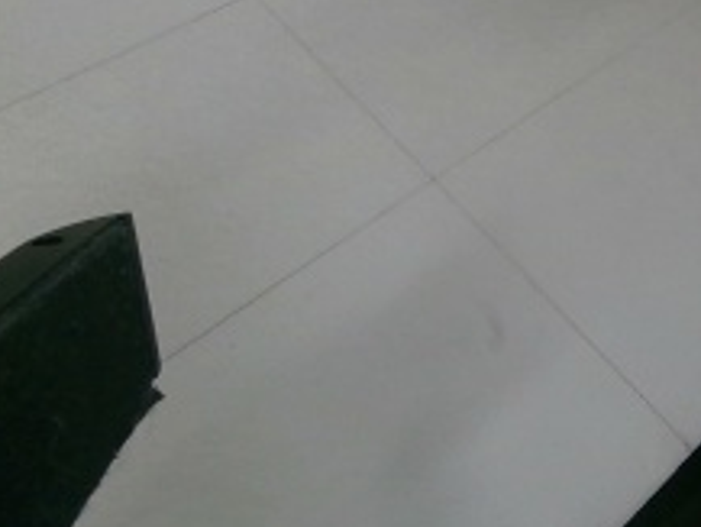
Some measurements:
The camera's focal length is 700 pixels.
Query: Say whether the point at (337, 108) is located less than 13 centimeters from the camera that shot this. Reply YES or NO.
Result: NO.
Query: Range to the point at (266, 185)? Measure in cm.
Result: 21.1
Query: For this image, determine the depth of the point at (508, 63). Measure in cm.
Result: 23.9
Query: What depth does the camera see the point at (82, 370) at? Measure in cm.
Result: 8.8
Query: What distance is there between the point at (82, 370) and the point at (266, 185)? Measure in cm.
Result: 12.8
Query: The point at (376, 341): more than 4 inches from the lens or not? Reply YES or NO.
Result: YES.
